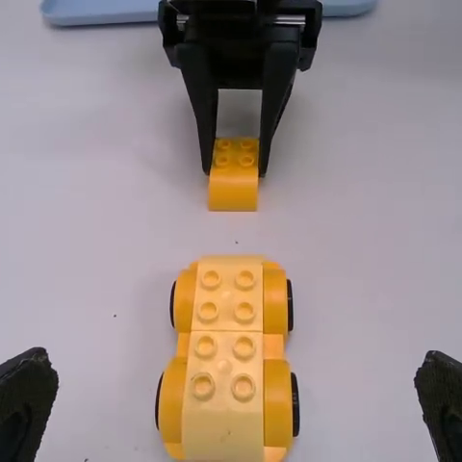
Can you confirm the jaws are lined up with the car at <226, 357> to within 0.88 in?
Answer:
No.
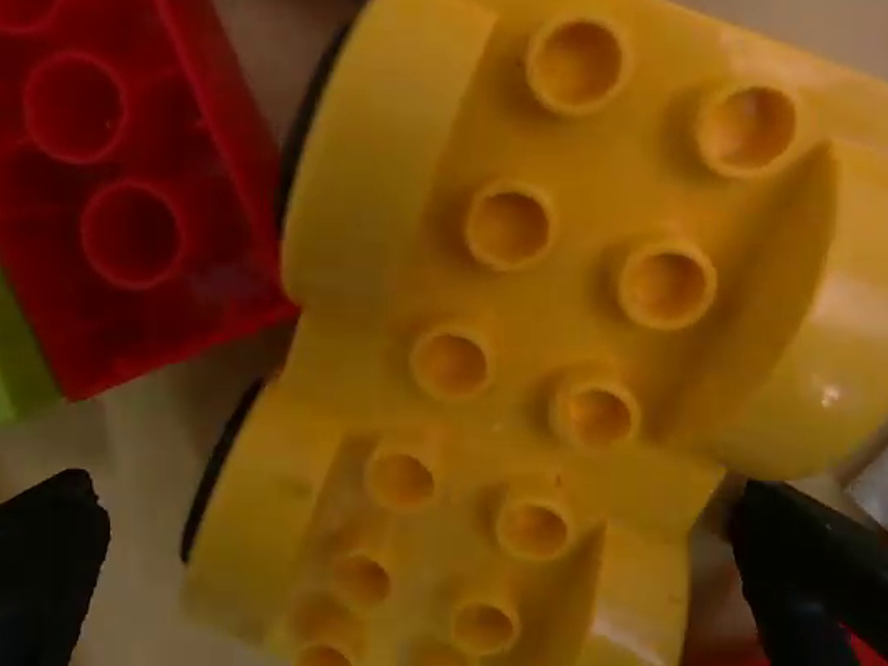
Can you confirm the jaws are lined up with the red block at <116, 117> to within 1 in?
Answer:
No.
